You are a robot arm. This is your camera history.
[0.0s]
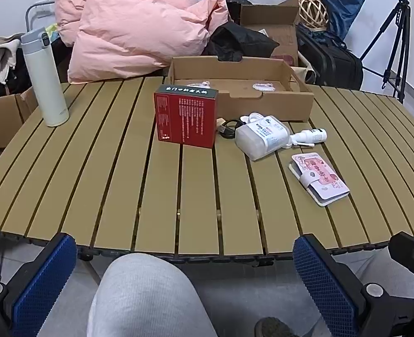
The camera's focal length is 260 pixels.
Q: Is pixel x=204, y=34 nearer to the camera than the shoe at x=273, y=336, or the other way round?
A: shoe at x=273, y=336
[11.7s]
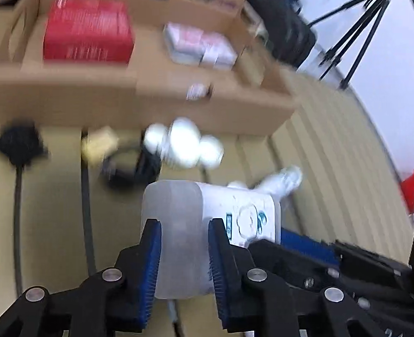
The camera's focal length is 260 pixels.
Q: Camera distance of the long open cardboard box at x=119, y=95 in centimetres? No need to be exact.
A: 19
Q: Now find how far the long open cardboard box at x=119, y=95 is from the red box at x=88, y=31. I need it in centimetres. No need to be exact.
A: 12
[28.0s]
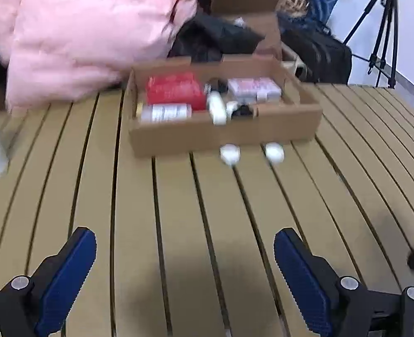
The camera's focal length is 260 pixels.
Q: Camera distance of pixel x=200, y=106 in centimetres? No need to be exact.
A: 44
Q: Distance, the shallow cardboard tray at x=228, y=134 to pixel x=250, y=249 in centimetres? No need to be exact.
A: 17
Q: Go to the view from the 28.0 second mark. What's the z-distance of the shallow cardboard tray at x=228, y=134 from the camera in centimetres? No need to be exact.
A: 38
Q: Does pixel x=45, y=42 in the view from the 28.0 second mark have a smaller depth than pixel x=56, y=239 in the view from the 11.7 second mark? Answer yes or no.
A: no
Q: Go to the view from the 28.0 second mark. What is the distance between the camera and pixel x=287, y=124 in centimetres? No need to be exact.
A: 39
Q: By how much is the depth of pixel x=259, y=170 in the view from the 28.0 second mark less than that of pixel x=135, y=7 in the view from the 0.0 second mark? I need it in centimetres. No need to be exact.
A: 18
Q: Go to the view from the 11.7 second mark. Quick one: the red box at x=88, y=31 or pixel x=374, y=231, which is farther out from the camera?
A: pixel x=374, y=231
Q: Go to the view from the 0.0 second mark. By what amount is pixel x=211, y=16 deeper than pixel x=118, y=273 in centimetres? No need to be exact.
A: 43
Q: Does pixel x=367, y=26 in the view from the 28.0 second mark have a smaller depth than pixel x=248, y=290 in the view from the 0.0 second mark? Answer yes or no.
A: no
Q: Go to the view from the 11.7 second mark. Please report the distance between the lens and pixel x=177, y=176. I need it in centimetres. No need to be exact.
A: 25
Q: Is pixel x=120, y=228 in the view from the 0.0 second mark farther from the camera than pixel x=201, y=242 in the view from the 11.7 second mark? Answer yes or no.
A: yes
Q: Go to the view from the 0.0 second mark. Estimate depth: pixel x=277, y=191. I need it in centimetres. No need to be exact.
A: 40
